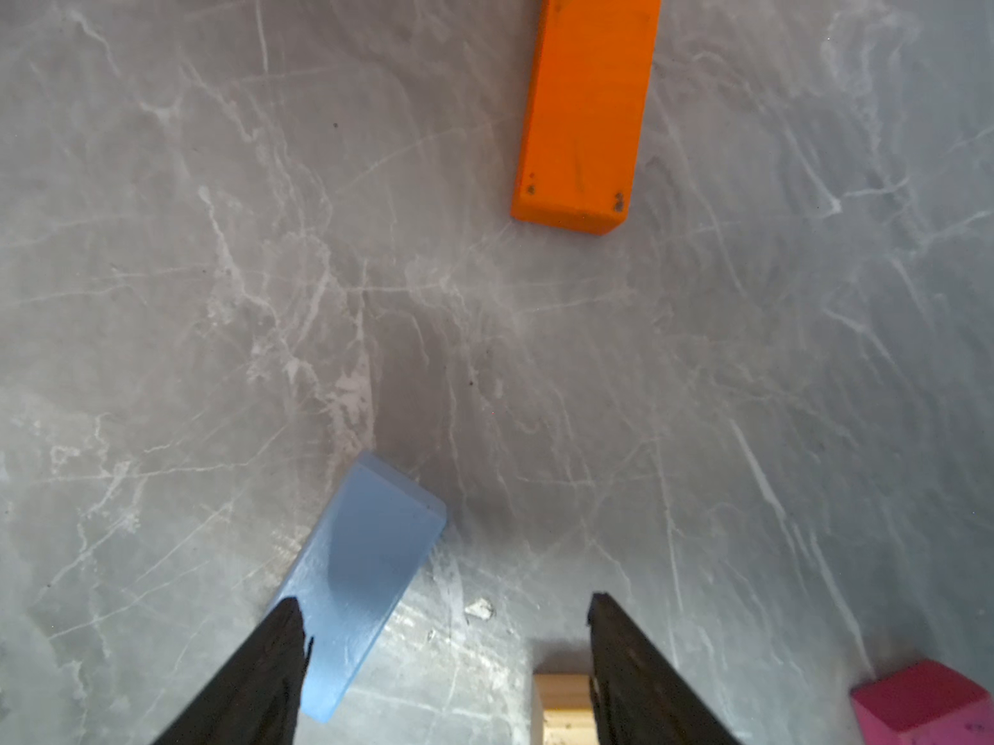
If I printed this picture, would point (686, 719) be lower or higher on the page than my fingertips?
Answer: lower
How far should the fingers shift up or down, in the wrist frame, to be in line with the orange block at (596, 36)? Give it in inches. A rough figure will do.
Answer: up 4
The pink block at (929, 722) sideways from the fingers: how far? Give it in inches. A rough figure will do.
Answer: right 5
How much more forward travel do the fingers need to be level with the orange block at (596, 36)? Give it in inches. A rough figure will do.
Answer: 3
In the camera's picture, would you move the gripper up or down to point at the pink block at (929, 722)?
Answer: down
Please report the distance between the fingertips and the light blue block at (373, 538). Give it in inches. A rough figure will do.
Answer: 1
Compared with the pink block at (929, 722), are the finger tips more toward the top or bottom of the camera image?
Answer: top
